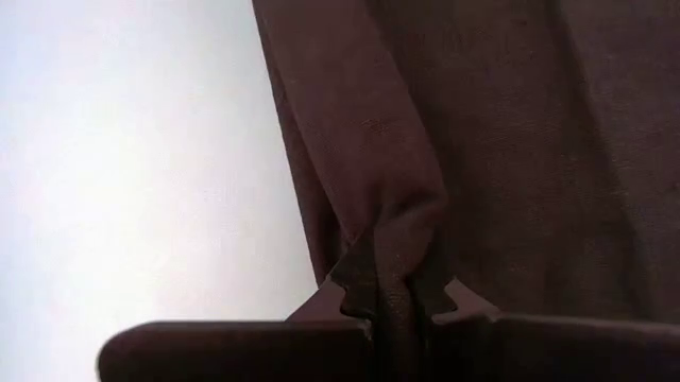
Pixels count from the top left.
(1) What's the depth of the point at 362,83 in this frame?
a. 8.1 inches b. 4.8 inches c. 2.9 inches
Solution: b.
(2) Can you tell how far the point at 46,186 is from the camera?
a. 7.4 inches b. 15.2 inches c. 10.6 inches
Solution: a.
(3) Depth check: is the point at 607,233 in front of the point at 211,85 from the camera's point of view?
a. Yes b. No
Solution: a.
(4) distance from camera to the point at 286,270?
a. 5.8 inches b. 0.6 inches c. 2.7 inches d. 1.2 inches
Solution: a.
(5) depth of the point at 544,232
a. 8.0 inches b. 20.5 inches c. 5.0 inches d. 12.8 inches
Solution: c.
